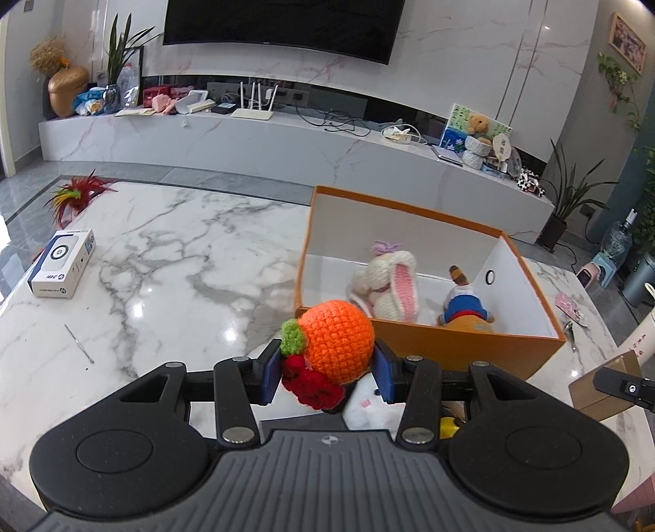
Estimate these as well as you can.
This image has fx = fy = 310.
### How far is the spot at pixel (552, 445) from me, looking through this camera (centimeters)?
approximately 4.6 cm

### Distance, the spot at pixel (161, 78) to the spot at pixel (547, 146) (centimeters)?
approximately 238.9 cm

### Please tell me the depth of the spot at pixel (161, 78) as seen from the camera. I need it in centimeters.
approximately 133.1 cm

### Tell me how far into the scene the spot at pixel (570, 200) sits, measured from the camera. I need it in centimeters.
approximately 144.7 cm

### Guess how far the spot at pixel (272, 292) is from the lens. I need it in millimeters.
approximately 390 mm

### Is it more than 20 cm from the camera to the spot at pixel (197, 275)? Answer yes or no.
yes

